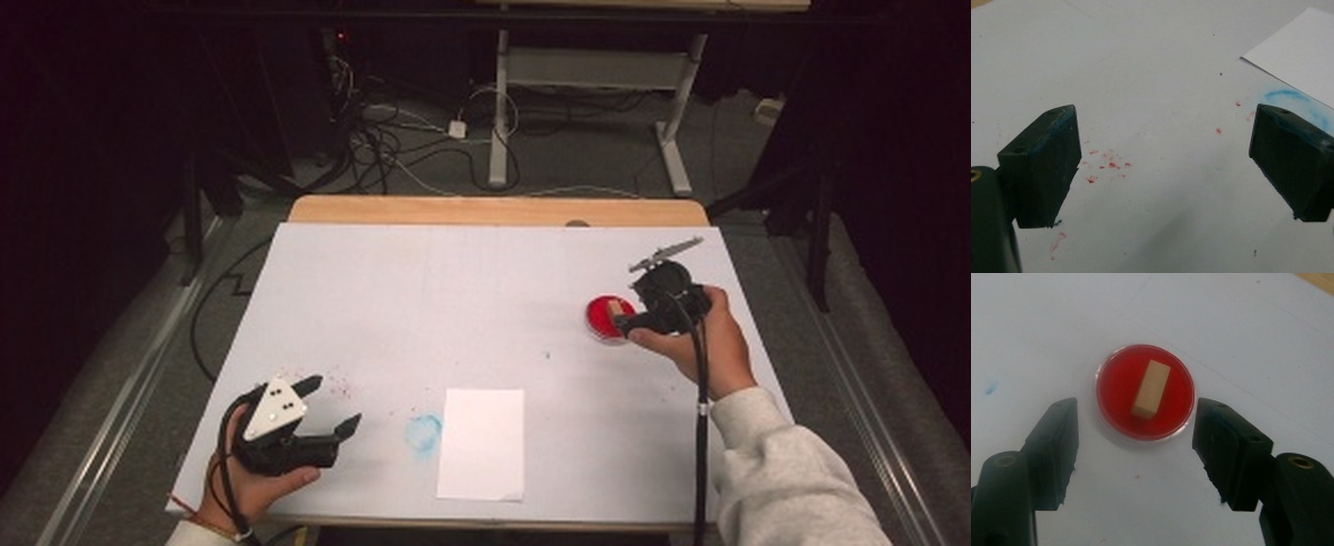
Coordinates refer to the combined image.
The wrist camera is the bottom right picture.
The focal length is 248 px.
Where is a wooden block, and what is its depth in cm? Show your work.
Pixel: (1150, 388)
Endpoints: (1142, 416), (1161, 363)
Size in the image = sqrt((1161 - 1142)^2 + (416 - 363)^2) = 56 px
True size ≈ 3.9 cm
Distance = focal length * true size / size in the image = 248 * 3.9 / 56 = 17.3 cm
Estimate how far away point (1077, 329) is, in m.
0.211
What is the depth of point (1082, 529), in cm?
17.1
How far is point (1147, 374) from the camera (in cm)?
16.5
